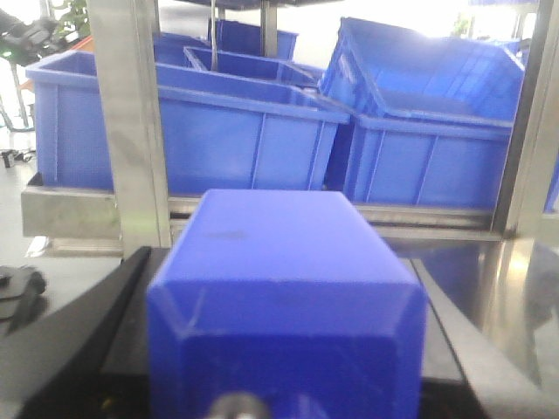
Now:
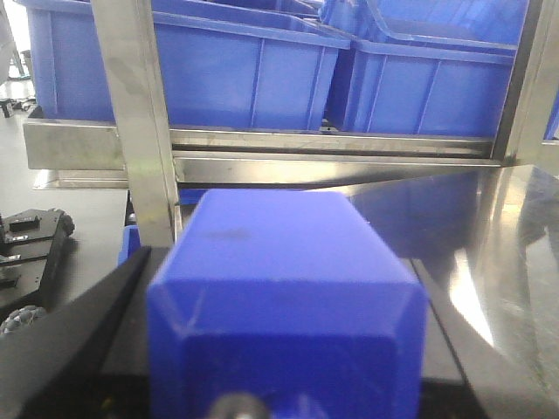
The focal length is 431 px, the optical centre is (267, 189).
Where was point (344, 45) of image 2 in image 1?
[343, 120]
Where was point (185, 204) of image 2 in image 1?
hidden
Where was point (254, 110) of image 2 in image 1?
[254, 180]
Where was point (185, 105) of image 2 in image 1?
[185, 174]
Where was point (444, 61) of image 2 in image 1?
[441, 137]
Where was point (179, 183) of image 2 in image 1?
hidden
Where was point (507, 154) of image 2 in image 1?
[508, 228]
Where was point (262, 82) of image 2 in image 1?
[262, 153]
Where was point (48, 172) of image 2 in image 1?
[42, 239]
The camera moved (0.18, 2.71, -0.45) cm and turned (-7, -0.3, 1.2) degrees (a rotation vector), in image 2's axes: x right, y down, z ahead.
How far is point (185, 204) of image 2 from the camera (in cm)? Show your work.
In image 1: hidden, so can't triangulate
Estimated depth ~ 62.6 cm
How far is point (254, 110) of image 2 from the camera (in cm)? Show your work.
In image 1: (254, 180)
Lens distortion: small
Corrected for the turn = (254, 180) rotated by (7, 0.3, -1.2) degrees = (255, 127)
Disparity in y = 127 - 110 = 17 px
Pixels from centre = 127 - 189 = -62 px
Depth = (focal length * move down - pixels from centre * move ahead) / disparity = (431 * 2.71 - (-62) * (-0.45)) / 17 = (1168.01 - 27.9) / 17 = 1140.11 / 17 = 67.1 cm
